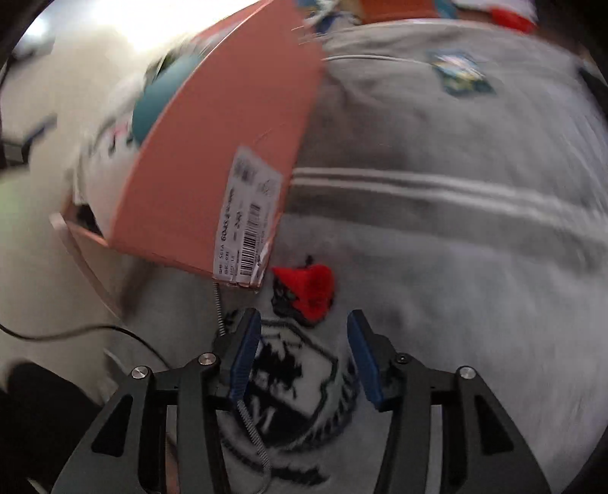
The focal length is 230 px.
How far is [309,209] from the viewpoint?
179mm

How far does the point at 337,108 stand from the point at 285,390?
0.256 m

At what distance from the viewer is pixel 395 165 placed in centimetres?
15.5

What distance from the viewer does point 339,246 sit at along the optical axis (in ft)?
0.521

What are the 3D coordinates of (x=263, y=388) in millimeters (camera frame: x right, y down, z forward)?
(-25, 101, 149)

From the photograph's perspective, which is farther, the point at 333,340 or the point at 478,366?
the point at 333,340

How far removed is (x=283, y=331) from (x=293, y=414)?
6.1 centimetres

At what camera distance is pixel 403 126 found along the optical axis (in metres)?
0.161

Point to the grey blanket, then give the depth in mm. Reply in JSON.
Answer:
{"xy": [456, 266], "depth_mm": 115}

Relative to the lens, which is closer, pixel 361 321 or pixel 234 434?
pixel 361 321

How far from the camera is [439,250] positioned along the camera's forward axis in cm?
12.3

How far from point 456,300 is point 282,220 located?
140mm

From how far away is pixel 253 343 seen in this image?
0.325 ft

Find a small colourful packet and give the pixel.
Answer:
(462, 74)

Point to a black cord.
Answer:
[76, 333]

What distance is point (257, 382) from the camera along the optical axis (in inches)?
6.03

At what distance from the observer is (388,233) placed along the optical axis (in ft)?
0.469

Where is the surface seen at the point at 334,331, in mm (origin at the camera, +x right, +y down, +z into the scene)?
(23, 51, 141)

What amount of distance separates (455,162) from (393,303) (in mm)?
110

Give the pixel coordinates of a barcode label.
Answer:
(252, 218)

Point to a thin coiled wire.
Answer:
(252, 432)

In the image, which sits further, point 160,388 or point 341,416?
point 341,416
